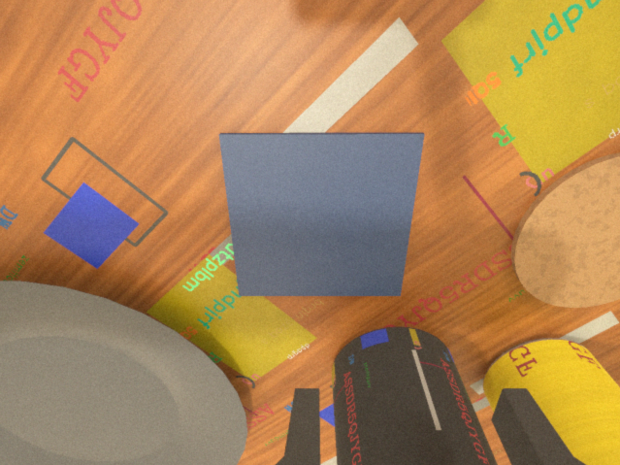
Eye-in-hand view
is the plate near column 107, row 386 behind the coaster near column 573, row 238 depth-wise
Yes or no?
yes
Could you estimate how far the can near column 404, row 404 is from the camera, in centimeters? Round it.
The depth is 17 cm.
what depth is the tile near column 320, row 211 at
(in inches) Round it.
Roughly 7 in.
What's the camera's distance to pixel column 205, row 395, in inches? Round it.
Pixel column 205, row 395 sits about 9 in away.
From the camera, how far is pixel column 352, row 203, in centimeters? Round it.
17 cm, roughly.
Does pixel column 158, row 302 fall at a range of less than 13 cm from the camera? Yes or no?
no
